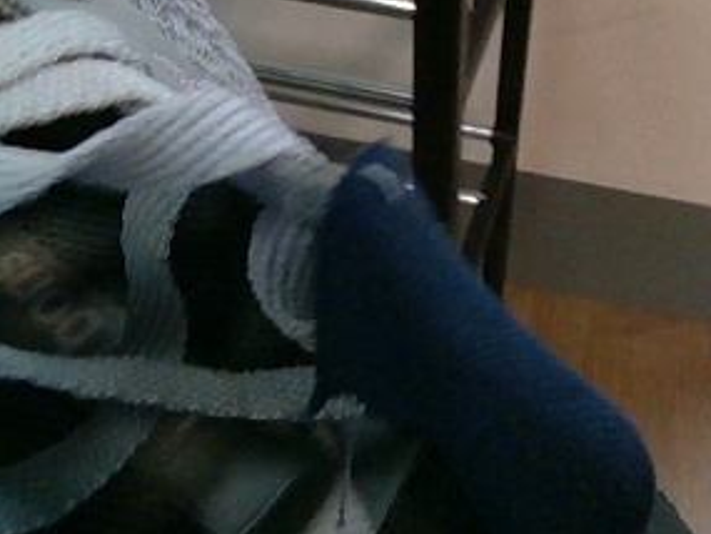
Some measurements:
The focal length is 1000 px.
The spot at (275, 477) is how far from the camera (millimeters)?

Roughly 102 mm.

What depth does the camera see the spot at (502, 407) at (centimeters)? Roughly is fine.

7 cm, roughly.

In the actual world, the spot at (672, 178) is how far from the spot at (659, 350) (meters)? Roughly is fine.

0.19 m

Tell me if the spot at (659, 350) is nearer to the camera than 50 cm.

no

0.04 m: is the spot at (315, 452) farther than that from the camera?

yes

